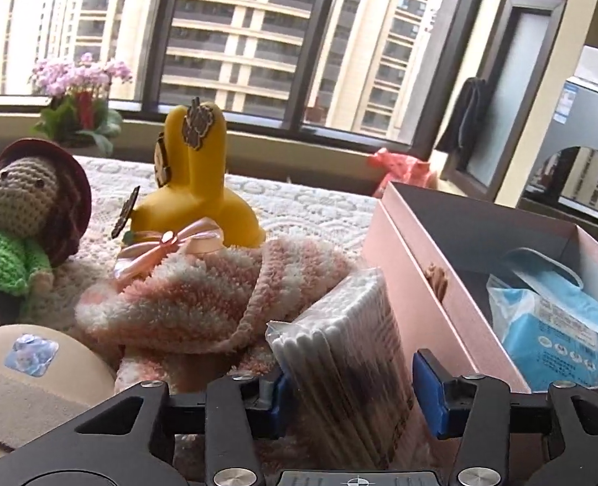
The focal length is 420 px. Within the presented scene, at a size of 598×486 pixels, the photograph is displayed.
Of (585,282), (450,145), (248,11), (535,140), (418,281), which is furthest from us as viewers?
(450,145)

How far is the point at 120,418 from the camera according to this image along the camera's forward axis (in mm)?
79

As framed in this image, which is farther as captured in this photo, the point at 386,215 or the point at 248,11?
the point at 248,11

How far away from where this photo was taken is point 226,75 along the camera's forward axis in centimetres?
175.1

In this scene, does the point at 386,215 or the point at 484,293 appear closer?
the point at 386,215

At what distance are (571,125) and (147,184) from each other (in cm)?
121.2

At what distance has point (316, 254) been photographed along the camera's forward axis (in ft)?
0.65

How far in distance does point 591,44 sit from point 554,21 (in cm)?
22.3

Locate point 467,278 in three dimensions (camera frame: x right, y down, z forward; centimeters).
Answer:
(13.8, 2.9, 32.1)

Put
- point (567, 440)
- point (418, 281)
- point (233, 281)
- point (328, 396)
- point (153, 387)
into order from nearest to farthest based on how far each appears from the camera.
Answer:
point (567, 440), point (153, 387), point (328, 396), point (233, 281), point (418, 281)

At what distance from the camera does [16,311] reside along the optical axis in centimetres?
16.7

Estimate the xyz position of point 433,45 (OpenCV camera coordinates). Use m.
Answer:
(0.631, -0.979, 1.791)

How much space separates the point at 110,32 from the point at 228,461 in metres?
1.99

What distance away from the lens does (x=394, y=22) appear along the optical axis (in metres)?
1.72

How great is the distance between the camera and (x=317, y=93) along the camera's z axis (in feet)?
6.09

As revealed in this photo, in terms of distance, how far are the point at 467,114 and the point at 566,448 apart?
5.926 feet

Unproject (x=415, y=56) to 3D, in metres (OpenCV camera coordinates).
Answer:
(0.540, -0.915, 1.822)

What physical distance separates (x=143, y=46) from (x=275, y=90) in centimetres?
65.7

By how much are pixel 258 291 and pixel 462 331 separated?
0.09m

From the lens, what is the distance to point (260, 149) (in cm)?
183.3

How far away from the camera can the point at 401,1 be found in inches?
65.51

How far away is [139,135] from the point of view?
5.644ft

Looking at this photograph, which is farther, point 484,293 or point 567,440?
point 484,293
